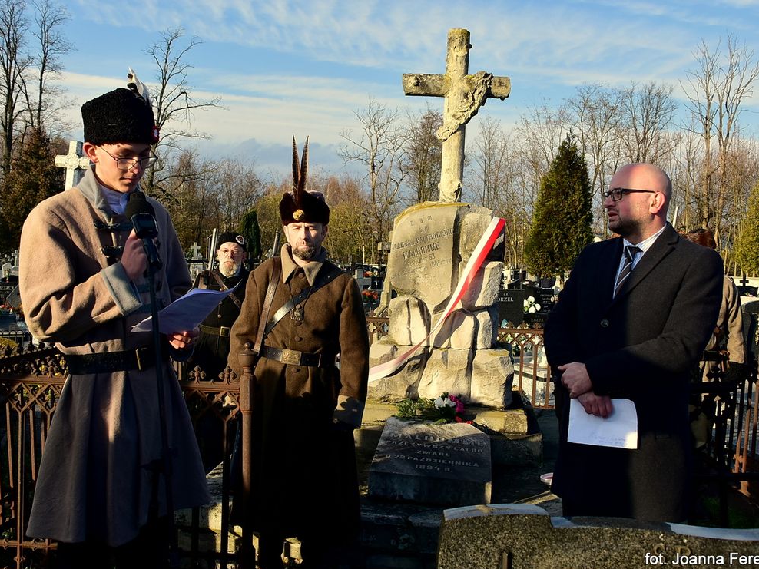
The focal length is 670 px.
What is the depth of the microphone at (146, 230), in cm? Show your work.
Opposite edges: (130, 194), (162, 264)
Physical size across the line of sight ~ 24.2 cm
Size in the image = sqrt((162 - 130)**2 + (264 - 194)**2) = 77 px
Depth = focal length * physical size / size in the image = 670 * 24.2 / 77 = 210.6 cm
